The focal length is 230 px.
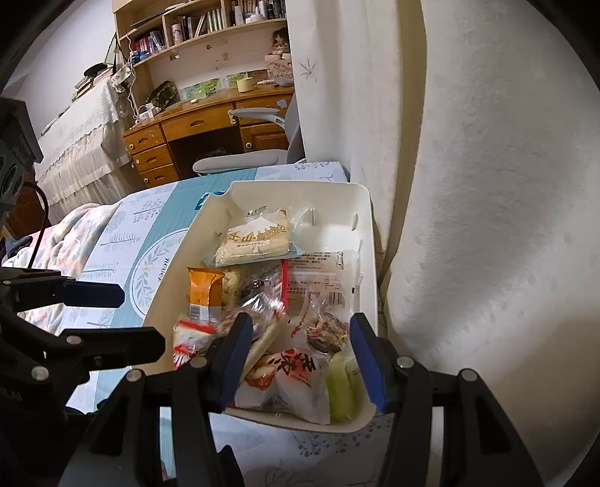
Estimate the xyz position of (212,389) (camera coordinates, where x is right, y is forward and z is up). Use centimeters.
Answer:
(-3.1, 6.7, -4.6)

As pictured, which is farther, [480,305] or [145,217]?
[145,217]

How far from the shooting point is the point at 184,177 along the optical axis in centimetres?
138.5

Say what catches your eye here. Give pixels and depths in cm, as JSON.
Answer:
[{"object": "green pastry packet", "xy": [343, 389], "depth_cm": 19.9}]

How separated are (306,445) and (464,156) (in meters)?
0.287

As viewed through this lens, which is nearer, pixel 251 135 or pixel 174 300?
pixel 174 300

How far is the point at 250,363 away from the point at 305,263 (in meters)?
0.141

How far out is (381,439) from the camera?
0.616 ft

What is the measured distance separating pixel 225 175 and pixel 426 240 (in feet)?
1.733

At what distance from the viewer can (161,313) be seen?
231 millimetres

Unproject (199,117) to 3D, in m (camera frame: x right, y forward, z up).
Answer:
(-0.565, 1.025, 0.783)

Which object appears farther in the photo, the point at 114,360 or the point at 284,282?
the point at 284,282

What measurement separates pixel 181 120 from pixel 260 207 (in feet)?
3.756

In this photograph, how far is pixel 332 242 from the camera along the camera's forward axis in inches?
14.38

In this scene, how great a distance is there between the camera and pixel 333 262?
0.297 meters

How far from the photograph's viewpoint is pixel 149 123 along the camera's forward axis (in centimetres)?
100.3

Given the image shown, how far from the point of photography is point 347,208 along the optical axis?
0.347 metres

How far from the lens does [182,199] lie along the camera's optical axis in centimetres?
49.1
